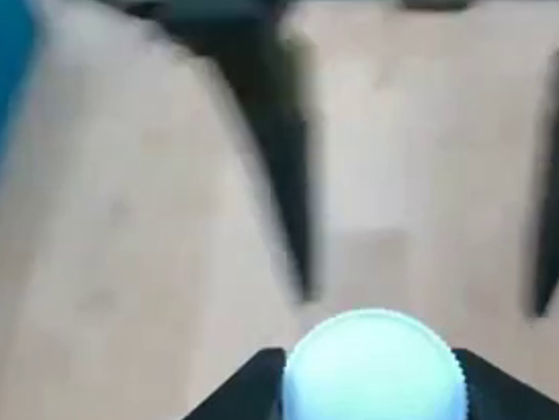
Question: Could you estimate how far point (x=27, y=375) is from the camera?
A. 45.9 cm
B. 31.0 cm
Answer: B

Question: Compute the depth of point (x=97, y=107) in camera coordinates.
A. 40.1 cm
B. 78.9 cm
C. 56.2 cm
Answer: A

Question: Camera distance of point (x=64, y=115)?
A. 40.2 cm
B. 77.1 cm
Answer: A

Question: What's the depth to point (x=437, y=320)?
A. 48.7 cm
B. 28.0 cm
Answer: B

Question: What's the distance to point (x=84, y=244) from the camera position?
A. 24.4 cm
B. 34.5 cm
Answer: B

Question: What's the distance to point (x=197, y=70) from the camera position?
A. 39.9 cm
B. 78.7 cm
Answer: A

